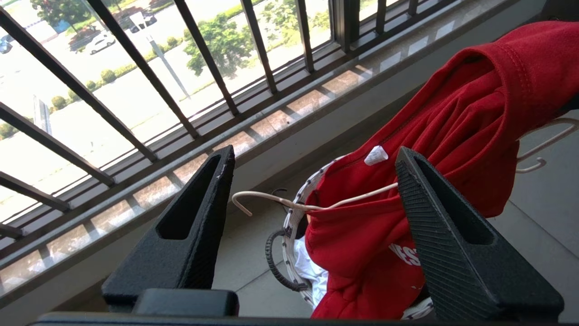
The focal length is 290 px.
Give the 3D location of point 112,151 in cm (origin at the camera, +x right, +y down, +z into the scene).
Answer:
(-47.8, -3.8, 78.9)

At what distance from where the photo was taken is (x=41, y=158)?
0.702 m

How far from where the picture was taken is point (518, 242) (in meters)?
0.798

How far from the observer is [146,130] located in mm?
800

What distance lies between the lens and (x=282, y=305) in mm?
897

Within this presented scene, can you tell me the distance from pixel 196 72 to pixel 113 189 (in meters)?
0.386

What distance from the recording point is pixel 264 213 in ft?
3.458

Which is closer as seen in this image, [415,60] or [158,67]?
[158,67]

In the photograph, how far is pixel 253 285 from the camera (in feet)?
3.087

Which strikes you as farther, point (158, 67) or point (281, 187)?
point (281, 187)

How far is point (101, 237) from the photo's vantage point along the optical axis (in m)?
0.787

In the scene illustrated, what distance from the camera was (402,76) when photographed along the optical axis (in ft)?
3.313

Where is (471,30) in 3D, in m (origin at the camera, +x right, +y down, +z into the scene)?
(0.627, -0.470, 1.023)

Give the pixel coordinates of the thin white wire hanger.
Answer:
(289,202)

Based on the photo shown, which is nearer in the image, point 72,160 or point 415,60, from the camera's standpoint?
point 72,160

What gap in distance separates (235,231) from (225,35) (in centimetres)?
63.2

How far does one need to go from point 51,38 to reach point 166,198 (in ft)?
1.432

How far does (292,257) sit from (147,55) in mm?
549
